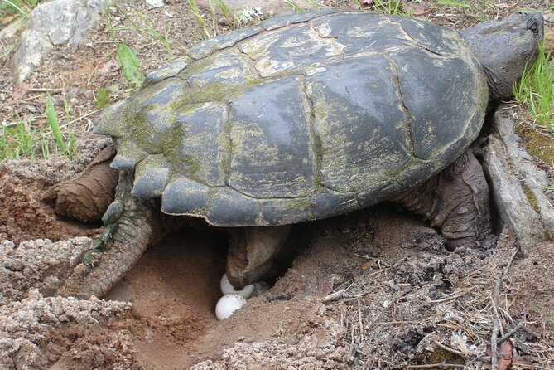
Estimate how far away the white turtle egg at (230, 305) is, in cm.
302.1
